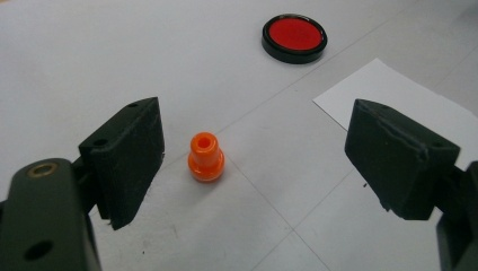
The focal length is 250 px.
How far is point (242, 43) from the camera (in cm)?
26.3
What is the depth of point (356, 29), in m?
0.287
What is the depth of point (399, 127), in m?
0.079
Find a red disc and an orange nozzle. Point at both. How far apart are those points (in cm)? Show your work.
Red disc: pixel (294, 33), depth ≈ 25.8 cm
Orange nozzle: pixel (206, 155), depth ≈ 15.3 cm
Difference across the image ≈ 14.4 cm
Depth difference = 25.8 - 15.3 = 10.5 cm
Total distance = √(difference across the image² + depth difference²) = √(14.4² + 10.5²) = 17.8 cm
